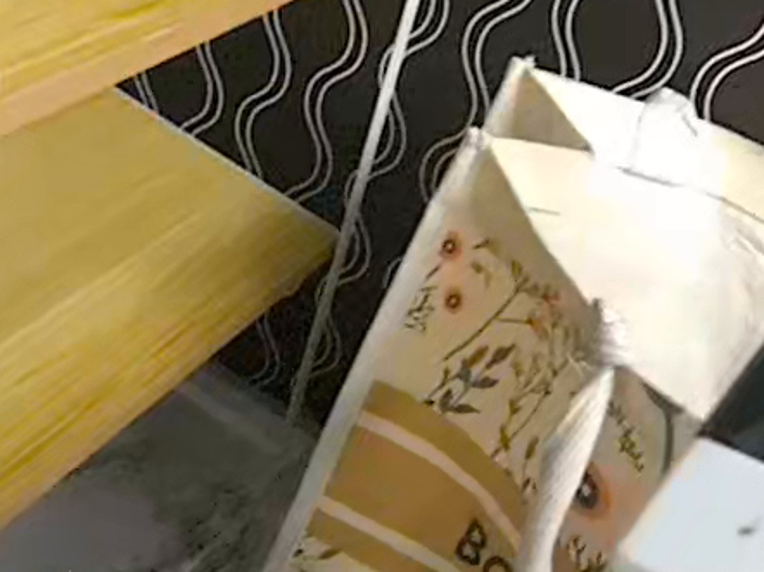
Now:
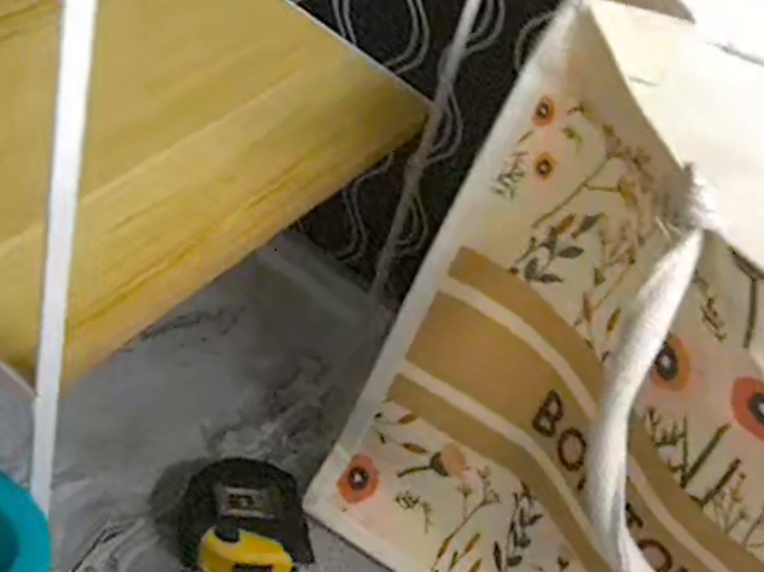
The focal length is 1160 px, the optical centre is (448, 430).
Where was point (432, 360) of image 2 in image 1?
[351, 494]
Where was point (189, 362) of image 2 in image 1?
[99, 505]
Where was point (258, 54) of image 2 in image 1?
[160, 192]
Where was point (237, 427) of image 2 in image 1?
[153, 570]
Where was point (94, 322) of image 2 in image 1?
out of view
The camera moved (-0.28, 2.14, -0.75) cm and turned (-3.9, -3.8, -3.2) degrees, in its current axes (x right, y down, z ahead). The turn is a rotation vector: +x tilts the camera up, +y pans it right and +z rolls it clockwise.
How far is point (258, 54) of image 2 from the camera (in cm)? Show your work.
In image 1: (160, 192)
Lens distortion: small, but non-square pixels can throw off triangulation
Depth ≈ 60.4 cm
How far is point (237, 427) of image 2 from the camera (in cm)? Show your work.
In image 1: (153, 570)
Lens distortion: small, but non-square pixels can throw off triangulation
Depth ≈ 66.4 cm
